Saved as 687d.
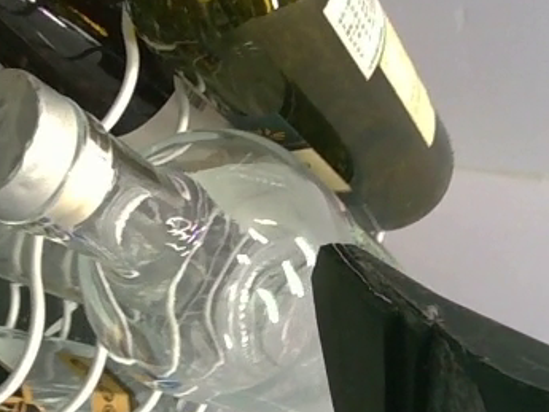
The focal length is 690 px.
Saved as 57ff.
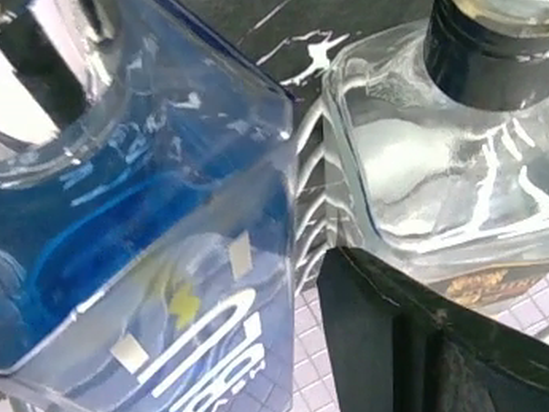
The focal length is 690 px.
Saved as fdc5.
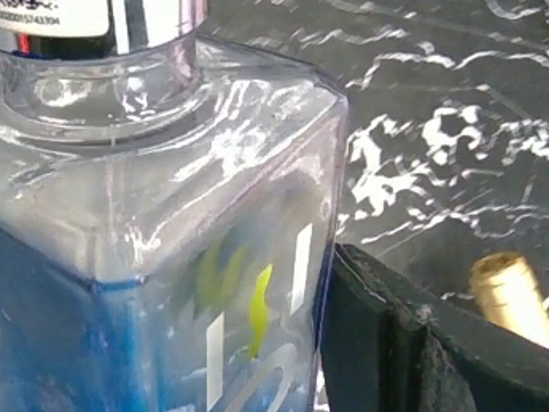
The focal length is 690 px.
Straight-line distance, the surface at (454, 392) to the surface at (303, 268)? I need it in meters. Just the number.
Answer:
0.040
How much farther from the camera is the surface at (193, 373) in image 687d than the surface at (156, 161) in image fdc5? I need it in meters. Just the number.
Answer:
0.120
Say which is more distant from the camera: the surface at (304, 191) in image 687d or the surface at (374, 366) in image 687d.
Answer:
surface at (304, 191) in image 687d
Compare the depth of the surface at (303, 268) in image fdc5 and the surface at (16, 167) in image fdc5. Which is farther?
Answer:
surface at (303, 268) in image fdc5
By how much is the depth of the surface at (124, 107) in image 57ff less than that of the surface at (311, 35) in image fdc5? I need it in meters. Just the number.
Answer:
0.258
